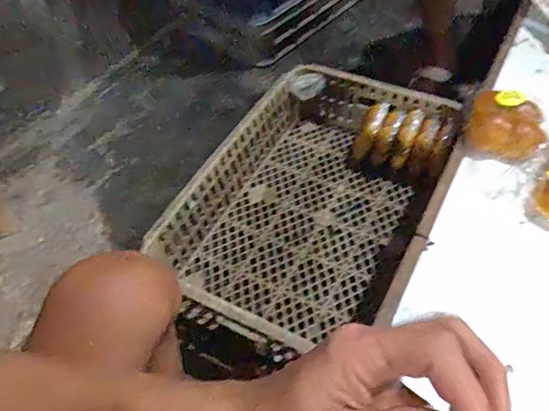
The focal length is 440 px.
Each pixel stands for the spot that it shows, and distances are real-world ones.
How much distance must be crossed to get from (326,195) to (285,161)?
12.4cm

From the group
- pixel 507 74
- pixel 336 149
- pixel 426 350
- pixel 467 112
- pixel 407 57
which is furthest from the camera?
pixel 407 57

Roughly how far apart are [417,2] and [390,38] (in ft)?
0.356

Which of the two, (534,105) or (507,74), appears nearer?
(534,105)

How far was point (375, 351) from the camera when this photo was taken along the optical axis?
0.625 ft

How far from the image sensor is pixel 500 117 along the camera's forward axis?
0.587 meters

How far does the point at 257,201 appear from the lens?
3.050 feet

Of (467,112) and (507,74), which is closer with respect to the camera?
(507,74)

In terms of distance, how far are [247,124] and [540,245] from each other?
574 millimetres

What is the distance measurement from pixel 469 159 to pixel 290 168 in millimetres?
456

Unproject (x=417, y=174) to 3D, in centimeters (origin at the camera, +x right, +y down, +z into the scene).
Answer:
(29.7, -6.4, 90.2)

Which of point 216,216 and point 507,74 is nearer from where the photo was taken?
point 507,74

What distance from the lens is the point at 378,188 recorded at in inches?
36.17

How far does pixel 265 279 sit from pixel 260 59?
2.067 ft

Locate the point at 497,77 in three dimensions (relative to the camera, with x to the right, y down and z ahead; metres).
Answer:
(0.357, -0.205, 0.685)

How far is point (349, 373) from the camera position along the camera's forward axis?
0.631 ft

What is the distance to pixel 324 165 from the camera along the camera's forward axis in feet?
3.181

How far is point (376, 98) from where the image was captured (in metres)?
0.976

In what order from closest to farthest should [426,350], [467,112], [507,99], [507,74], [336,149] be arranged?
1. [426,350]
2. [507,99]
3. [507,74]
4. [467,112]
5. [336,149]

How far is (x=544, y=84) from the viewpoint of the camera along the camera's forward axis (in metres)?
0.690

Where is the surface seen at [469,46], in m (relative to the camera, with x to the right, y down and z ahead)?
(0.505, -0.413, 1.116)

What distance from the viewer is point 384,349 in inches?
7.46

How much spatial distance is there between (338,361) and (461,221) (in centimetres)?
39.6
